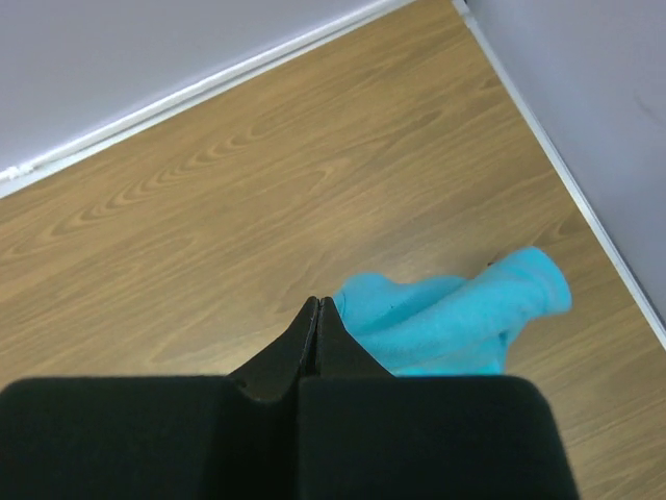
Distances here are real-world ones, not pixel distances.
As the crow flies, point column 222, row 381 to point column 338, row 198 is 0.383 m.
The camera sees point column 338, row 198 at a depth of 0.415 m.
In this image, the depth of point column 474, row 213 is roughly 0.403 m.
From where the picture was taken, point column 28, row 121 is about 0.402 m away.
